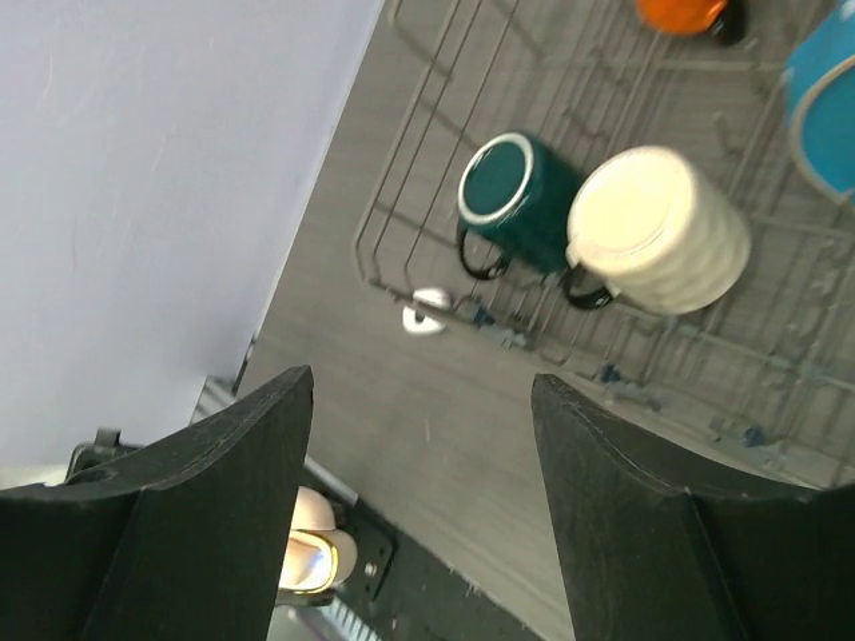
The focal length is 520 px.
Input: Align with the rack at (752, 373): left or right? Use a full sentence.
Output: To reach the rack, the hand has to go right.
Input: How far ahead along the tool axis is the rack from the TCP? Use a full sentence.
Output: Depth-wise, along the approach, the rack lies in front of the fingers by 12.4 cm.
